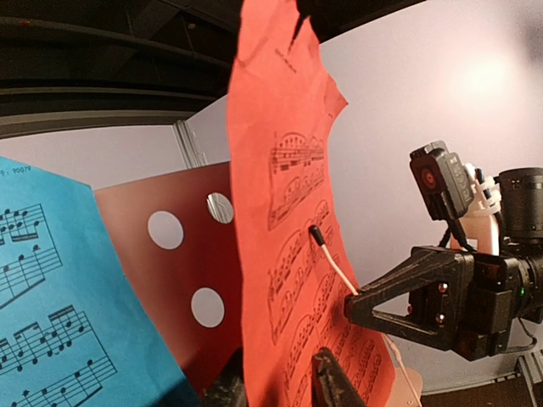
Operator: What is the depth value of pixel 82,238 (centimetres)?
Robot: Estimated at 8.5 cm.
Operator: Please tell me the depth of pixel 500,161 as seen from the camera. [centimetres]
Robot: I'd estimate 46.9 cm.
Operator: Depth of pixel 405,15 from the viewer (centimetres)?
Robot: Around 46.6 cm.
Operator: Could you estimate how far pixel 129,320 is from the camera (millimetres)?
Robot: It's roughly 88 mm from the lens.
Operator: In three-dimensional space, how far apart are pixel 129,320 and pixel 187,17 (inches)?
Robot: ~133.2 in
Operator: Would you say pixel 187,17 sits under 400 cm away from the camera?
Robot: Yes.
